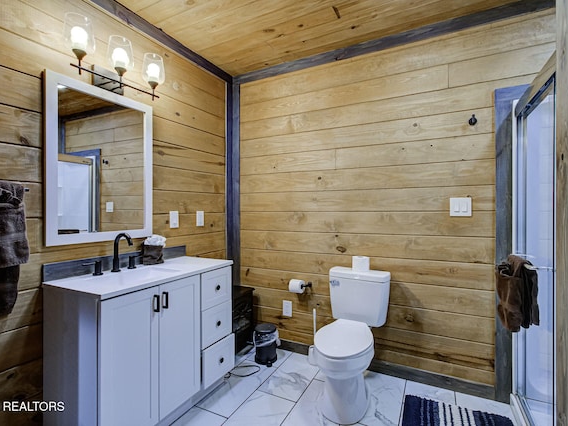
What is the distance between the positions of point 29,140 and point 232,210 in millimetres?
1542

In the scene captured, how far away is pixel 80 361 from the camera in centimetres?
137

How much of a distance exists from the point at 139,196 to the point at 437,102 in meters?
2.09

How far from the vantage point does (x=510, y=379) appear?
180cm

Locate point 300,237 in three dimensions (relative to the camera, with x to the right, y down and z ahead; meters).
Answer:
(0.14, 0.20, 2.49)

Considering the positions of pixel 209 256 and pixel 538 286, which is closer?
pixel 538 286

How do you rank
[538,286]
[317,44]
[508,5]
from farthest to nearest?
[317,44] → [508,5] → [538,286]

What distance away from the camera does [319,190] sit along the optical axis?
7.90 ft

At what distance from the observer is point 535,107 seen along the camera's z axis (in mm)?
1539

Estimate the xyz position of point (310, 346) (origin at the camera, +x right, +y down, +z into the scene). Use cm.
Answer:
(22, 109, 245)

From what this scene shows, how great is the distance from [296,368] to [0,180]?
2100mm

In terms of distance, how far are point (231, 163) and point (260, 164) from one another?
1.01 feet

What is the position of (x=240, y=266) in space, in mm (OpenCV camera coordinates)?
(-396, 493, 2781)

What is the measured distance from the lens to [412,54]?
207cm

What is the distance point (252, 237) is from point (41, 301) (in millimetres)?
1515

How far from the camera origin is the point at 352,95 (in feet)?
7.47

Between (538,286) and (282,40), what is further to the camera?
(282,40)

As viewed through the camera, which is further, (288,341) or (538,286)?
(288,341)

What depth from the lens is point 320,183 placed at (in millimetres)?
2401

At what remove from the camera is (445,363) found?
6.52 feet

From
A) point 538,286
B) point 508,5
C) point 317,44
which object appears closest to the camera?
point 538,286

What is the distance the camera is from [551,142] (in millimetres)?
1331

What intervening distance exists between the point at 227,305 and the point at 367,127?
1.64 metres
